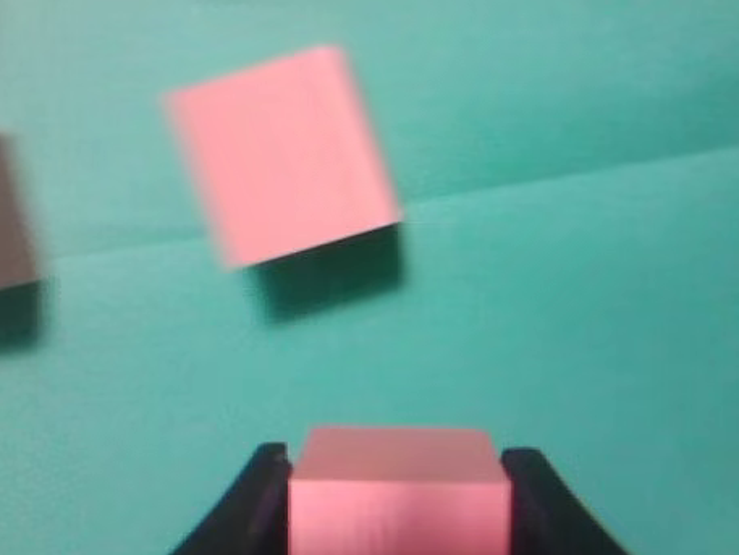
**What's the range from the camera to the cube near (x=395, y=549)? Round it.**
10 centimeters

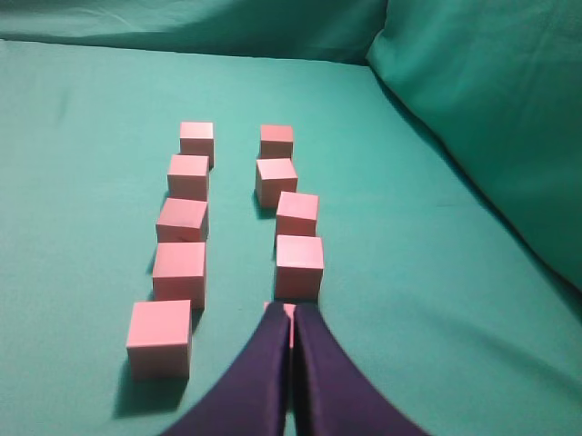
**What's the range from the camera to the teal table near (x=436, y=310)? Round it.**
29 centimeters

